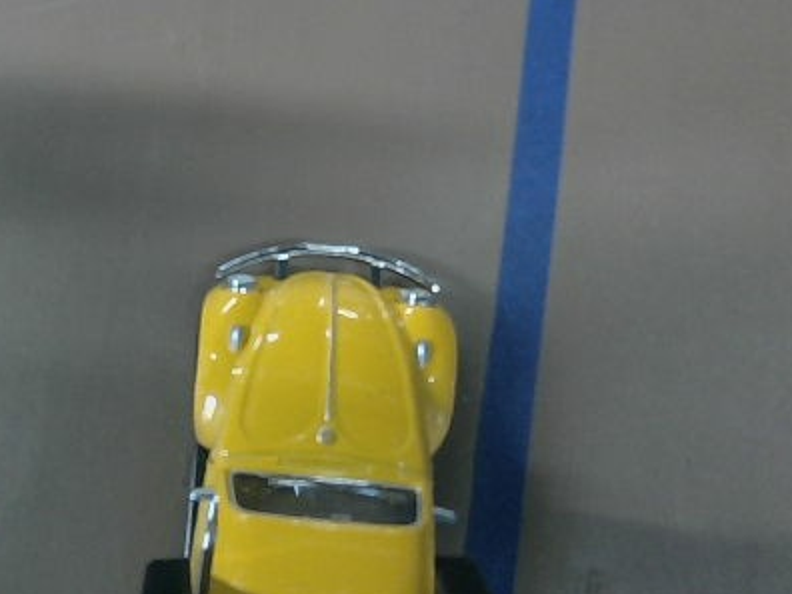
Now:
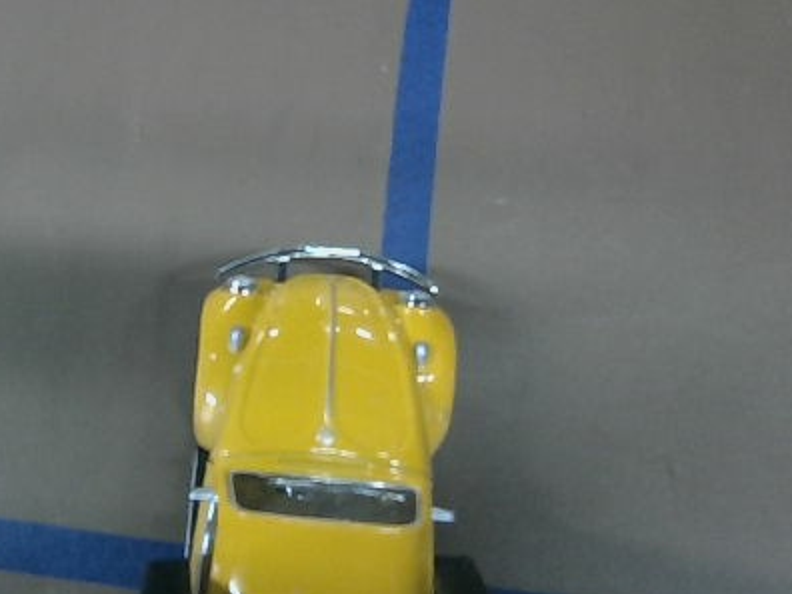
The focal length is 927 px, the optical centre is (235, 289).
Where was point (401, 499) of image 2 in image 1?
moved
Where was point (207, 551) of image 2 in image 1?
moved
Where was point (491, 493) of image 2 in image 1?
out of view
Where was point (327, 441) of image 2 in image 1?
moved
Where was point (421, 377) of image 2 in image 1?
moved
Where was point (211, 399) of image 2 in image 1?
moved
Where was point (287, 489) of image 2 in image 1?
moved
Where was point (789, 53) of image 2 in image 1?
out of view
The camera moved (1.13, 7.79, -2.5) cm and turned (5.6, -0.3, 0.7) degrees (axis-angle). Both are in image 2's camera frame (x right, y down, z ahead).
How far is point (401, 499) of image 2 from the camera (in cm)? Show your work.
Same point in image 1: it moved, so can't triangulate
Depth ≈ 14.5 cm
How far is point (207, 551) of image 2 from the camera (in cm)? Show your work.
Same point in image 1: it moved, so can't triangulate
Depth ≈ 14.5 cm
